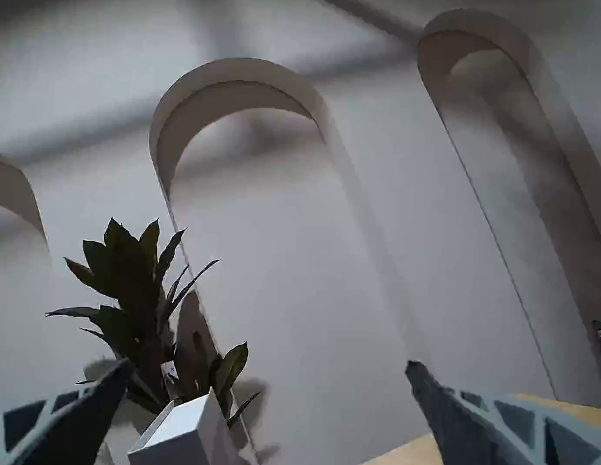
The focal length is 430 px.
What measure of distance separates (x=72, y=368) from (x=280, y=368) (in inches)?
33.99

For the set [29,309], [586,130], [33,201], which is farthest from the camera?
[586,130]

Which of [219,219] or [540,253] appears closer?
[219,219]

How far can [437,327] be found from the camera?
5.665ft

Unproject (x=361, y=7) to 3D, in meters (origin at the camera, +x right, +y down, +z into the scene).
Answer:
(0.304, -1.102, 2.055)

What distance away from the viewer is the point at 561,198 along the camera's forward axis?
2.213m

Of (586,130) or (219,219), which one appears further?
(586,130)

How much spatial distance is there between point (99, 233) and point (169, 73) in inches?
29.97

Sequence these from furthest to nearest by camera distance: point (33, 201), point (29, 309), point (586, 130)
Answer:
point (586, 130), point (33, 201), point (29, 309)

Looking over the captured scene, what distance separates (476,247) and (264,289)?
942mm

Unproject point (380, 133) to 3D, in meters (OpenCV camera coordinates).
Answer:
(0.358, -0.442, 1.897)

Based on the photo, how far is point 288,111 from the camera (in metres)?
2.062

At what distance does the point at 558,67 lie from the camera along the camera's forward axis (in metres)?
2.183

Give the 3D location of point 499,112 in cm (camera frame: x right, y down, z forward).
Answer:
(107.7, -65.6, 227.8)

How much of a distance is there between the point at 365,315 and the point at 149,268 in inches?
38.78

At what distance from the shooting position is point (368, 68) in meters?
1.971

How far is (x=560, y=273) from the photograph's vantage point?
210.0 centimetres

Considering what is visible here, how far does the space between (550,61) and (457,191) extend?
1.015 metres

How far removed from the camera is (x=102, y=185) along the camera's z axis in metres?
1.633

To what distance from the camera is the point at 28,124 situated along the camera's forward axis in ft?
5.384

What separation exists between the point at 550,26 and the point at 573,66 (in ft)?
0.862

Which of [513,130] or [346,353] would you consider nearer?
[346,353]

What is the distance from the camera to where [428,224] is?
6.001 feet
